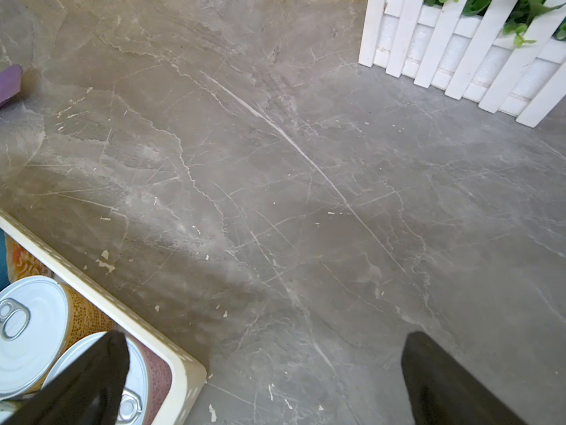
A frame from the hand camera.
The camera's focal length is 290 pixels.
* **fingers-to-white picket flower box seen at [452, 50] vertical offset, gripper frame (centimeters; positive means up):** 6.2
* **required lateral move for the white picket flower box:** right
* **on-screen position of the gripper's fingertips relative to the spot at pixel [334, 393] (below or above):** above
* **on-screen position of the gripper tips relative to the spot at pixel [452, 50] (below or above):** below
